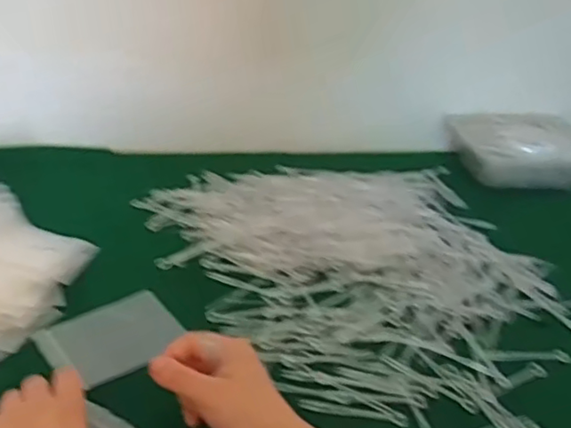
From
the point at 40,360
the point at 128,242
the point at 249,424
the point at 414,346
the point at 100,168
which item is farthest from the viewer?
the point at 100,168

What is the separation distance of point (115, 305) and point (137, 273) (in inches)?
2.03

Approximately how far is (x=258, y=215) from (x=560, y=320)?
0.32 metres

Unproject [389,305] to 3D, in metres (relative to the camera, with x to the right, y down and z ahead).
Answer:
(0.100, 0.090, 0.651)

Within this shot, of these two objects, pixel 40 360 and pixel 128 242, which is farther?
pixel 128 242

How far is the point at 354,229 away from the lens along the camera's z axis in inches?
28.16

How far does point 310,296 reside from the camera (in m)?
0.65

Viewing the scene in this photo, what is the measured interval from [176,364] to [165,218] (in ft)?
0.94

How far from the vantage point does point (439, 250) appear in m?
0.73

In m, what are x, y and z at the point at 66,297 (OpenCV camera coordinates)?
(-0.210, 0.080, 0.597)

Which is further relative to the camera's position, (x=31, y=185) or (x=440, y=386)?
(x=31, y=185)

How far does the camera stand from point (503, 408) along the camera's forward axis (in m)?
0.56

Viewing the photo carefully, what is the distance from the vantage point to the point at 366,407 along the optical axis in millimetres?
547

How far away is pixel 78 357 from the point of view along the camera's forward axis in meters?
0.55

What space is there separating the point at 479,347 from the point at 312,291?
0.16 metres

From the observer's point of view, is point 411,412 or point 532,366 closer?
point 411,412

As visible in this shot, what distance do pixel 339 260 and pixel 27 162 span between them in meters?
0.38

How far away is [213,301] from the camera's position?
0.62 m

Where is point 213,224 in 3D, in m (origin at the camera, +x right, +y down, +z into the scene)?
(-0.081, 0.011, 0.712)

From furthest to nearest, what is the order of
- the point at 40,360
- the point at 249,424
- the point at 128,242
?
the point at 128,242
the point at 40,360
the point at 249,424

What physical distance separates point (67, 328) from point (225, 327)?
14.5 cm

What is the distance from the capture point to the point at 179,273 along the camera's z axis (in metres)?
0.64

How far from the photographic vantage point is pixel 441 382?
1.903ft
